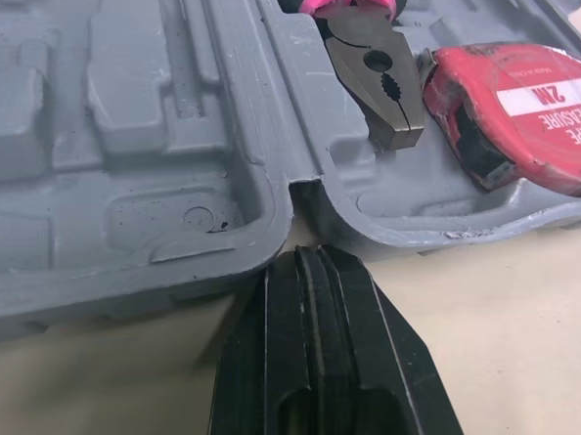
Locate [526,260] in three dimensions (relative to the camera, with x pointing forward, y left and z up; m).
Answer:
(0.111, -0.068, -0.012)

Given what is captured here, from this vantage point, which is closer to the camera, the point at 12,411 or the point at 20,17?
the point at 12,411

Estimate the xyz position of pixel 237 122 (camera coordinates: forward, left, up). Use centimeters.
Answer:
(9.4, 1.3, 2.3)

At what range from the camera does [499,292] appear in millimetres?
104

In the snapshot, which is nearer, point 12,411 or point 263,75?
point 12,411

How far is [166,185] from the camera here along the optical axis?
0.094m

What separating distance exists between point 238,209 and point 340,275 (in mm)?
30

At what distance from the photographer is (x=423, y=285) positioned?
10.1 centimetres

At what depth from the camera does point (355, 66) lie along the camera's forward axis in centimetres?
11.5

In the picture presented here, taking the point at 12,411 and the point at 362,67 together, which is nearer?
the point at 12,411

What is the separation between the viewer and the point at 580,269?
0.114 m

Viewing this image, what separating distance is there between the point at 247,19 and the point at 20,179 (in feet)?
0.245

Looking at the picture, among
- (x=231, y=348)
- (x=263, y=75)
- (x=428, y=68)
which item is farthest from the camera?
(x=428, y=68)

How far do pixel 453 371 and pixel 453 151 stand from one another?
0.212 ft

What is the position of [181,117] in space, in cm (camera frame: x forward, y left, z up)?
(9.8, 2.8, 2.5)

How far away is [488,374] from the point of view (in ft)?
0.304

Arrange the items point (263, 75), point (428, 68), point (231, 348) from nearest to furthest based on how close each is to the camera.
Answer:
1. point (231, 348)
2. point (263, 75)
3. point (428, 68)

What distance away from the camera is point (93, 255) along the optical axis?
8.4cm

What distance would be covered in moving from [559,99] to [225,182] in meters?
0.102

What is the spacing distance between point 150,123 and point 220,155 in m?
0.018

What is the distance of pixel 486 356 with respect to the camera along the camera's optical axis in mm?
95

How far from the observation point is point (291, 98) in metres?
0.103

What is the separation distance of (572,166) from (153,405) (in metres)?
0.118
